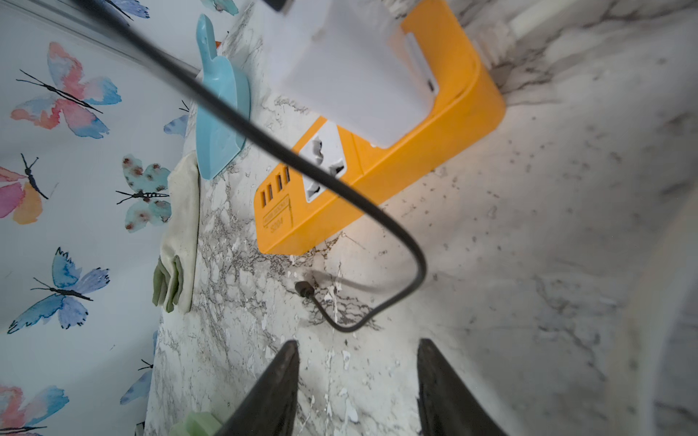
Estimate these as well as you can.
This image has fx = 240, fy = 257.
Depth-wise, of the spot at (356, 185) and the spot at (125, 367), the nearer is the spot at (356, 185).
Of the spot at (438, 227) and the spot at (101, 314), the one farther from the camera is the spot at (101, 314).
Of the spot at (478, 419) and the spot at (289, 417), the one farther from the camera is the spot at (289, 417).
